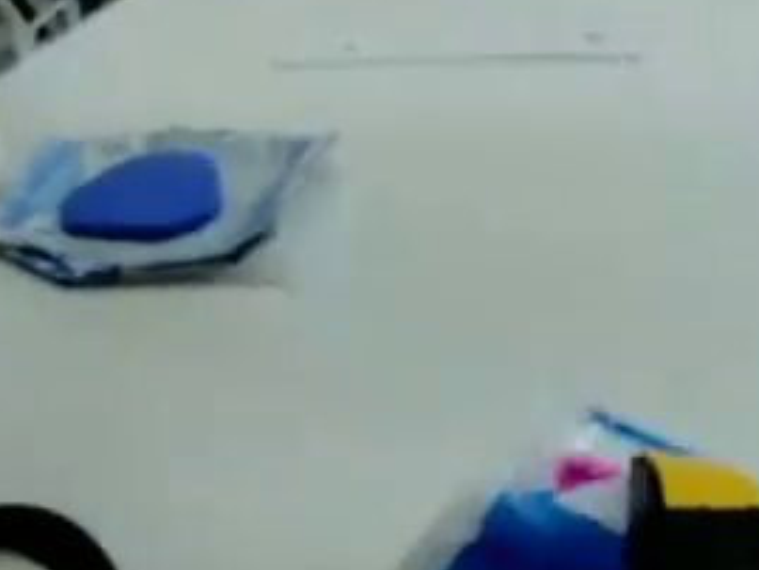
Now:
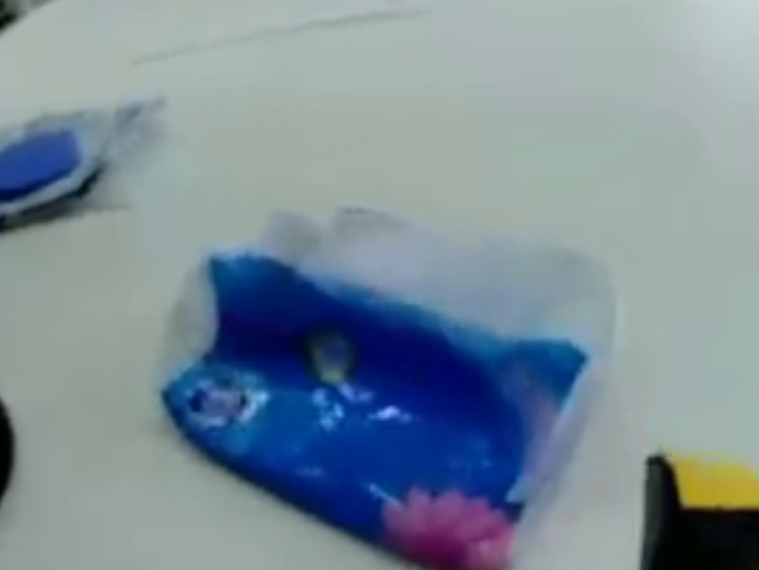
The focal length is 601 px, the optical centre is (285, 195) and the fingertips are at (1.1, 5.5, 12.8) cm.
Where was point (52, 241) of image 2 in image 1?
[185, 312]
